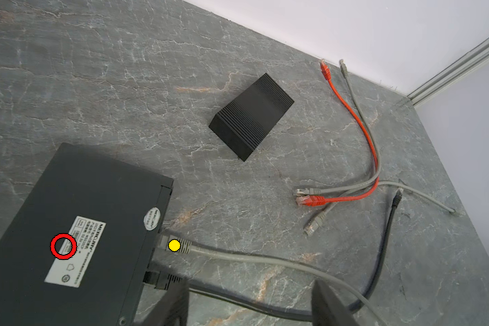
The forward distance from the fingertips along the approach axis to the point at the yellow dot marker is 0.106 m.
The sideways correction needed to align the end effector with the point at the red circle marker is 0.138 m left.
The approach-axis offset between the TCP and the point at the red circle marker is 0.071 m.
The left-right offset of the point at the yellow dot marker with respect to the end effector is 0.067 m left.
